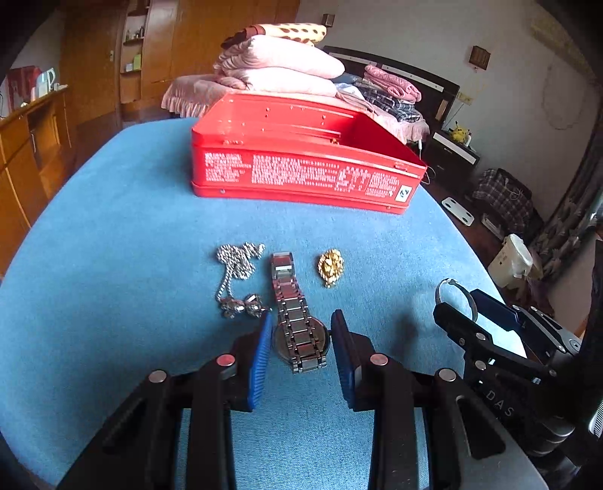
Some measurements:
how far is the spot at 340,237 from the spot at 467,135 in real life
[centimetres] Answer in JSON.
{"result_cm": 216.4}
is the camera less than 30 centimetres away from the open red tin box near 302,158
Answer in JSON.
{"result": true}
If I'm looking through this camera, how far away is the gold brooch? [centimetres] Answer in JSON.
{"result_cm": 17.2}
So how far away from us is the spot at 255,172 in this picture? [centimetres] Answer in JSON.
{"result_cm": 19.7}
Estimate, in the real 3D scene, the distance from the spot at 234,68 to the steel watch near 296,320. [centimetres] Answer in JSON.
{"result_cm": 132.6}
From the camera's point of view, is the blue table cover near 113,245 or the spot at 372,86 farther away? Answer in JSON.
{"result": "spot at 372,86"}
